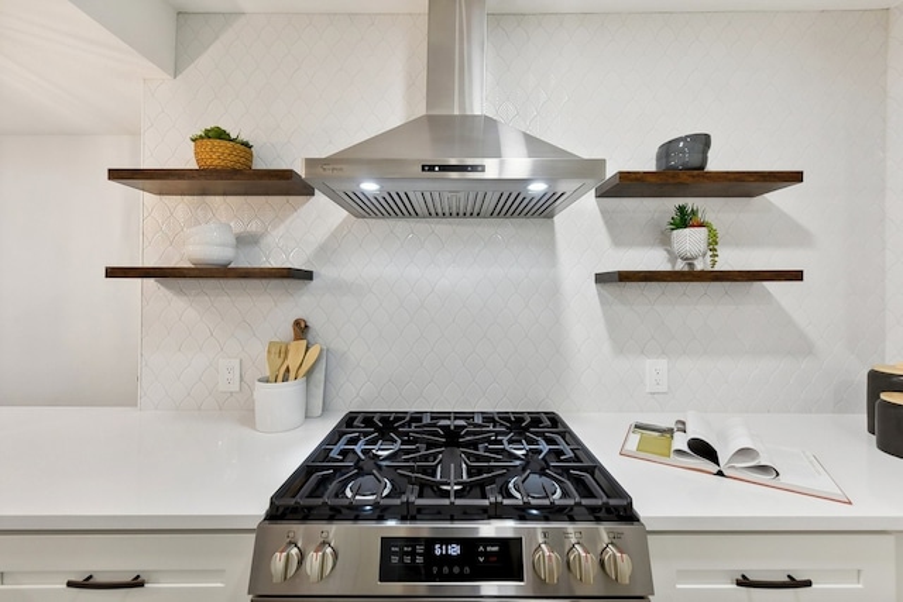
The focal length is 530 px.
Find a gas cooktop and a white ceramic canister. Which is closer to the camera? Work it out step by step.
Gas cooktop: pixel (450, 471), depth ≈ 129.5 cm
White ceramic canister: pixel (280, 405), depth ≈ 160.3 cm
Comparison: 129.5 < 160.3
Answer: gas cooktop
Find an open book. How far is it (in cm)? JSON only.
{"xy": [731, 454], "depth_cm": 130.4}
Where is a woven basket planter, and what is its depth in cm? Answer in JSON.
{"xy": [222, 154], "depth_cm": 162.7}
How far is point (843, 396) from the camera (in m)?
1.79
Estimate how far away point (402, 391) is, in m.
1.82
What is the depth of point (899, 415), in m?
1.43
